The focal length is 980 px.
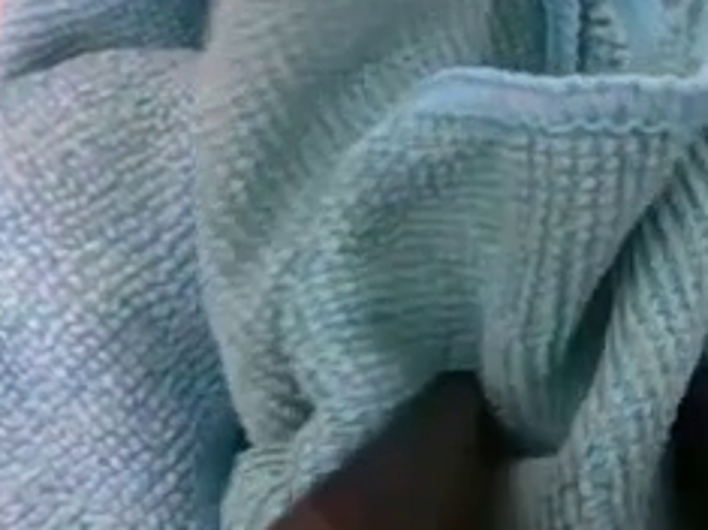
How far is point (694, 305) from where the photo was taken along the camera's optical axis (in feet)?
0.269

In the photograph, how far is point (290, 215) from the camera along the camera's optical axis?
97 millimetres

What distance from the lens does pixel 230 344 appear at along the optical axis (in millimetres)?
100

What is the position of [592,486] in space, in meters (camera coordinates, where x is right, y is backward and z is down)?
(0.020, -0.081, 0.019)

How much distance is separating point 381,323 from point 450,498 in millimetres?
22

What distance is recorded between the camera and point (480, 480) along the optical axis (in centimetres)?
8.7

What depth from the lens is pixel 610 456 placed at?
81 millimetres

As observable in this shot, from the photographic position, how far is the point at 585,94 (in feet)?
0.264

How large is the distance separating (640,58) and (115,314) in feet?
0.199

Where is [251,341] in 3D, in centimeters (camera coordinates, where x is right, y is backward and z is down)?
(-1.0, -9.8, 0.8)

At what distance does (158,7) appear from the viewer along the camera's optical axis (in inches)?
4.58

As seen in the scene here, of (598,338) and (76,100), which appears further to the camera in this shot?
(76,100)

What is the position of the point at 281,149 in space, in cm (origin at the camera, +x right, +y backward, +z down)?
(-0.7, -9.7, -1.1)

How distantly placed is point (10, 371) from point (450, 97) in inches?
2.31

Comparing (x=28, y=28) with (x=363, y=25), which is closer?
(x=363, y=25)

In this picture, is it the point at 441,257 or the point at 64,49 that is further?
the point at 64,49

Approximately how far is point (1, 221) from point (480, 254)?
0.055 metres

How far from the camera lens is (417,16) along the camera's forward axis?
0.313 feet

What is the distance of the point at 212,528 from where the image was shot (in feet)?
0.354

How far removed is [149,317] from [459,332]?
35 millimetres
